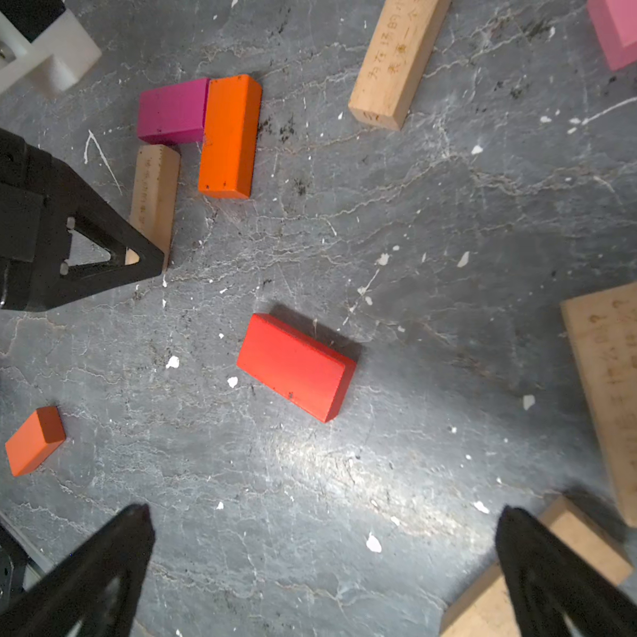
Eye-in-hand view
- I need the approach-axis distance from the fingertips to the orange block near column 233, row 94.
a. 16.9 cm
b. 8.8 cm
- a
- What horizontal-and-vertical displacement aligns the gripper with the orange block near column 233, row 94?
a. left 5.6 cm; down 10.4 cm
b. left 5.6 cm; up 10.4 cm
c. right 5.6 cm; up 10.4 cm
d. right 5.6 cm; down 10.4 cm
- b
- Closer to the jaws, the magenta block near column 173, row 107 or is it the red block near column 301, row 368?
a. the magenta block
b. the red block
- b
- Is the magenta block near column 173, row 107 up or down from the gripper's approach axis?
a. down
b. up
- b
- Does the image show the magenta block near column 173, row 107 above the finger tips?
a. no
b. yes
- b
